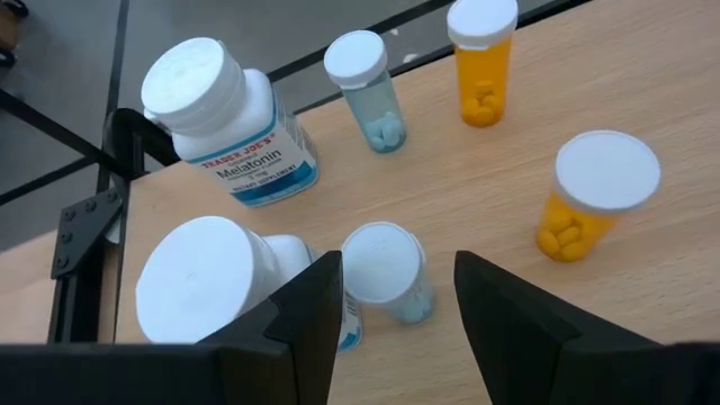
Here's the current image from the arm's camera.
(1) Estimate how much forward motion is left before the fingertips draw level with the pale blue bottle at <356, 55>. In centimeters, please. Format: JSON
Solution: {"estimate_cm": 6.5}
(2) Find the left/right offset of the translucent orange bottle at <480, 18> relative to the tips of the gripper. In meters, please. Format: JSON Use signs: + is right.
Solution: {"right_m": 0.035}
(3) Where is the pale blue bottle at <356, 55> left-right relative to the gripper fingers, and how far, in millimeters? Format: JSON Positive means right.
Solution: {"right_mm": -13}
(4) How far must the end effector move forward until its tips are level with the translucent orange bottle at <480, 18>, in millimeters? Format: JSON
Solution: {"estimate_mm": 59}
